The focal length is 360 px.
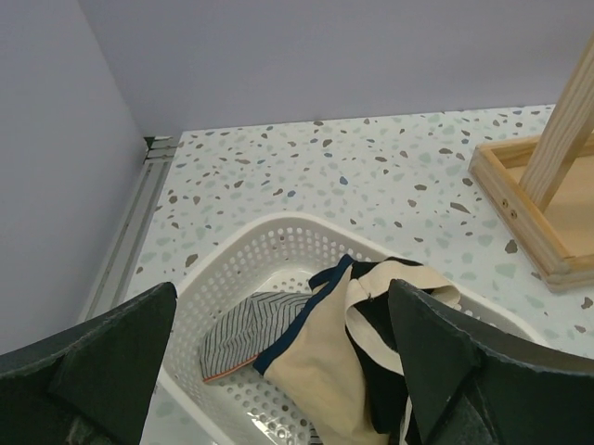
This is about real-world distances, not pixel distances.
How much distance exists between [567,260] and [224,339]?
1.310 feet

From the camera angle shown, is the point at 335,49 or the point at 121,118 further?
the point at 121,118

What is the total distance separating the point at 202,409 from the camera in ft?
1.018

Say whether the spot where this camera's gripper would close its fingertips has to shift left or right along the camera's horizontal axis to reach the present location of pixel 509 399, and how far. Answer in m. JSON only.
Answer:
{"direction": "right", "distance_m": 0.046}

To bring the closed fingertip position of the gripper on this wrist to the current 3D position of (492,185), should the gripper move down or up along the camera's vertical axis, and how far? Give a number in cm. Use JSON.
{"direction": "up", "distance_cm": 8.3}

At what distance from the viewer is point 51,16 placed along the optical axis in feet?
1.648

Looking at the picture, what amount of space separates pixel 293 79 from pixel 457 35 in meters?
0.288

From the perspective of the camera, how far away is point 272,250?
464mm

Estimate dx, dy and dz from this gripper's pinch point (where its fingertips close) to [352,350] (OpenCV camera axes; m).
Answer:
(0.047, 0.075, 0.138)

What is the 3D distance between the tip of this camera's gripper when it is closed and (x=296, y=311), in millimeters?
238

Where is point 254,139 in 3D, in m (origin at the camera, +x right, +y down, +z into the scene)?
(-0.093, -0.166, 0.697)

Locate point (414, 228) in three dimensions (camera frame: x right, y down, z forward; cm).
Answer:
(16.1, 0.4, 52.2)

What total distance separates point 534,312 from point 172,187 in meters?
0.563

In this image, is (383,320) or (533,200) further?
(533,200)

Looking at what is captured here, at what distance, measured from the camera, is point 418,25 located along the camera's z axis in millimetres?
594

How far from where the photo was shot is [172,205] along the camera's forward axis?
594mm

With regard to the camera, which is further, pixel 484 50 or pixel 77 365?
pixel 484 50

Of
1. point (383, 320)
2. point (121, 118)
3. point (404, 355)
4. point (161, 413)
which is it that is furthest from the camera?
point (121, 118)

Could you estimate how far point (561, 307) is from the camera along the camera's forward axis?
425 mm

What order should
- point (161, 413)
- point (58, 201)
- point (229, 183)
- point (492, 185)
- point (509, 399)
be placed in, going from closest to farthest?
1. point (509, 399)
2. point (161, 413)
3. point (58, 201)
4. point (492, 185)
5. point (229, 183)

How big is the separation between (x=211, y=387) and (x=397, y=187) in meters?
0.394

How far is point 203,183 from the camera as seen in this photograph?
2.047 feet

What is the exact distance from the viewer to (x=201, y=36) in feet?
1.985

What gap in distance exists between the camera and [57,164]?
0.492 meters

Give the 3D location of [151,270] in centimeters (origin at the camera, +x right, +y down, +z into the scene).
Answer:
(-21.3, 6.3, 50.9)

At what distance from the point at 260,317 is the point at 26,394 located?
33.4 cm

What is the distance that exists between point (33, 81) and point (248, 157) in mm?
324
